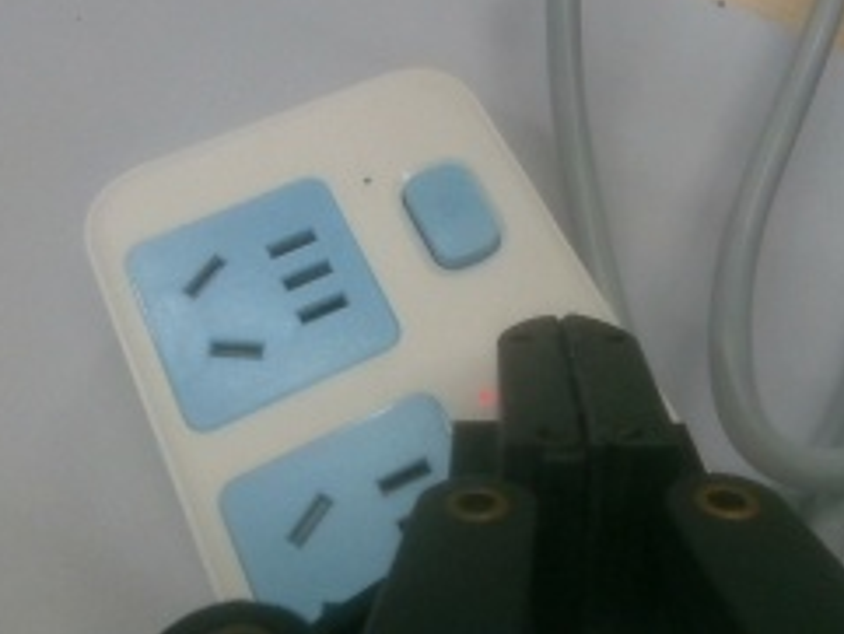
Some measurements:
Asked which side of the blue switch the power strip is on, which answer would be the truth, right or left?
left
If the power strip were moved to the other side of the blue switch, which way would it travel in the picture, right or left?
right
